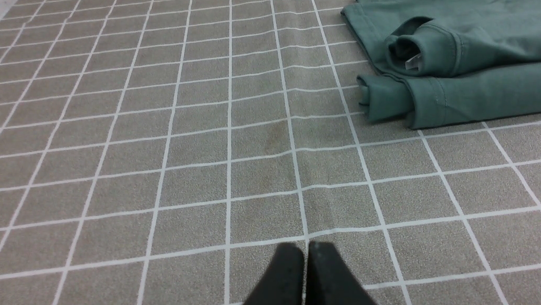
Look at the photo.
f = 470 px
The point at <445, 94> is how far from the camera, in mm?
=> Approx. 336 millimeters.
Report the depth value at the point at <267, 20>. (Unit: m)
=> Approx. 0.516 meters.
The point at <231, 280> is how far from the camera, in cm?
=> Approx. 26.5 centimeters.
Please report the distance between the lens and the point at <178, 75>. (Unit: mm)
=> Approx. 446 millimeters.
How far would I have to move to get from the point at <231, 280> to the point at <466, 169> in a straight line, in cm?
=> Approx. 16.9 centimeters.
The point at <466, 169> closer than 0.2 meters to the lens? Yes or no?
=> No.
